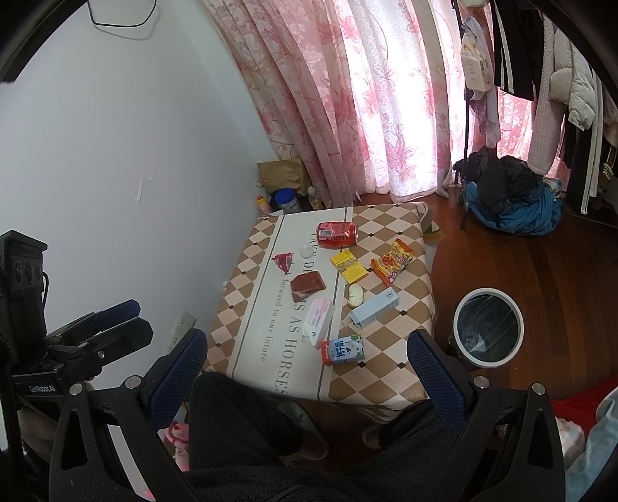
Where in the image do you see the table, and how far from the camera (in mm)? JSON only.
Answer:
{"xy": [402, 328], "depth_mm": 469}

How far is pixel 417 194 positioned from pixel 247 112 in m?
1.101

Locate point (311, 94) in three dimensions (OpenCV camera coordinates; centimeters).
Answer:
(2.0, -73.8, 85.9)

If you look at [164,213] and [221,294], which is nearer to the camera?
[164,213]

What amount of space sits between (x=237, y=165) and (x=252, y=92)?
44.2cm

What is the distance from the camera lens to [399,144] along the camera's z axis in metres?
1.007

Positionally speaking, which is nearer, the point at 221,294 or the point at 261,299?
the point at 261,299

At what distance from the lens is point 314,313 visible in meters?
0.527

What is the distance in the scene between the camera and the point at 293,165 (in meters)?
1.329

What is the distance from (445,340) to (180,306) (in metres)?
1.101

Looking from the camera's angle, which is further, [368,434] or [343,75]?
[343,75]

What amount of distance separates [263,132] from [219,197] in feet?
1.622

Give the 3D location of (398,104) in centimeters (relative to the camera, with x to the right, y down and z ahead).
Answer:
(41.8, -71.7, 85.2)

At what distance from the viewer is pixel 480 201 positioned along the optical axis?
2.921 ft

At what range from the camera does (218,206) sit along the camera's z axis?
1.128m

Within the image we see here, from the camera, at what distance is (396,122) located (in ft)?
3.019

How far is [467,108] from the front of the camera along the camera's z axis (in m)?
0.715

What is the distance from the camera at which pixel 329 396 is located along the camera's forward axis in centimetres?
43.3
